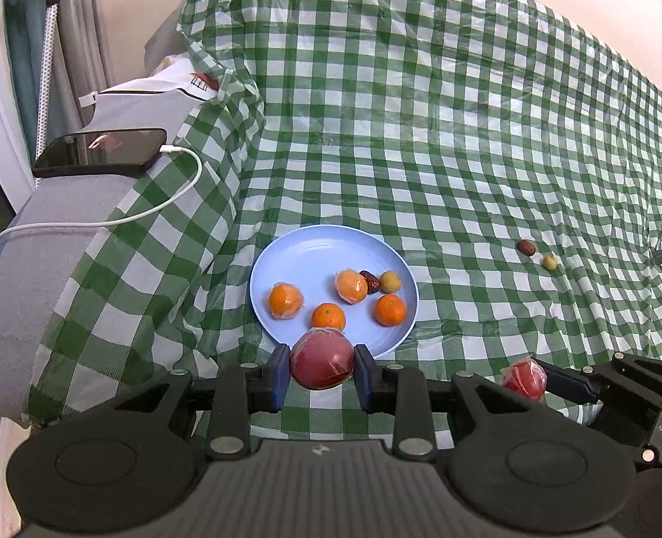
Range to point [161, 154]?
29.1 cm
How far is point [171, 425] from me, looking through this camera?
6.4 cm
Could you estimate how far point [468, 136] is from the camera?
61.7 cm
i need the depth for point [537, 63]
52.6 cm
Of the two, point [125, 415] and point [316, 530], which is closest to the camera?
point [316, 530]
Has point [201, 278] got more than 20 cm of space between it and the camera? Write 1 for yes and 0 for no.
1
